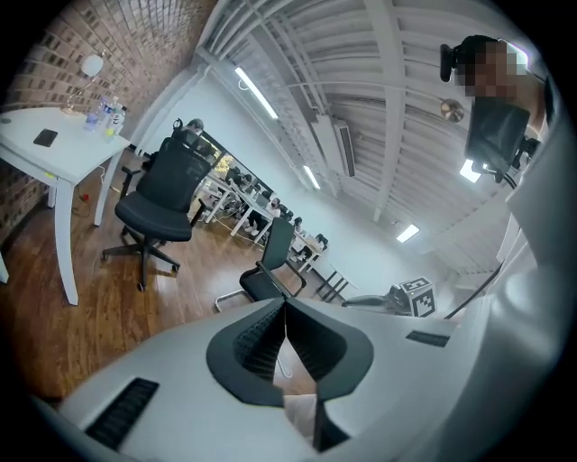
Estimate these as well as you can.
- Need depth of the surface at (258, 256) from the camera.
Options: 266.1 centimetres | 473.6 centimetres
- 266.1 centimetres
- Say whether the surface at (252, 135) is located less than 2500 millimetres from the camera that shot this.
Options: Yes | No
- No
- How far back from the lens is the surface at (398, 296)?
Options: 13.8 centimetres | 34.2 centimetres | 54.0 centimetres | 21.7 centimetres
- 21.7 centimetres
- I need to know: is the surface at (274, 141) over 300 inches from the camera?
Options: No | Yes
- No
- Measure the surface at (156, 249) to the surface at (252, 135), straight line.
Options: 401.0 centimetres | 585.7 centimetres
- 401.0 centimetres
